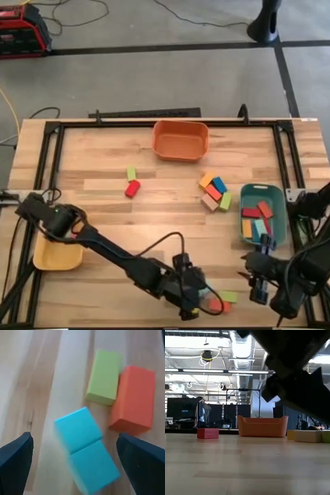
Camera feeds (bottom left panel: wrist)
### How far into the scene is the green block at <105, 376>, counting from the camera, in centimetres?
16.2 cm

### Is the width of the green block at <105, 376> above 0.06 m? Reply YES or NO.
NO

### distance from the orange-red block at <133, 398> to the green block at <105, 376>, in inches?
1.6 in

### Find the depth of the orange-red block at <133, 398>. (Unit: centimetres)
13.9 cm

